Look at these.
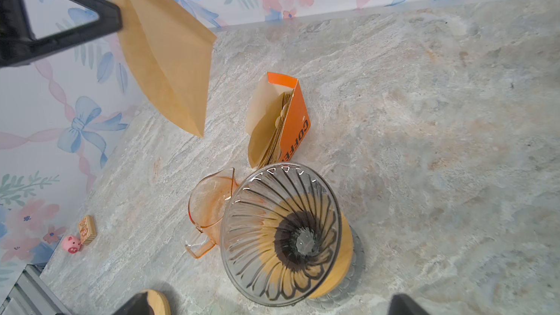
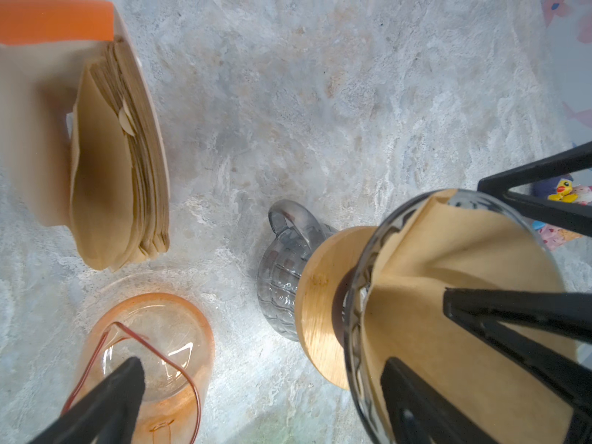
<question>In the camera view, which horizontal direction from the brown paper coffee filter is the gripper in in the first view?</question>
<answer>right</answer>
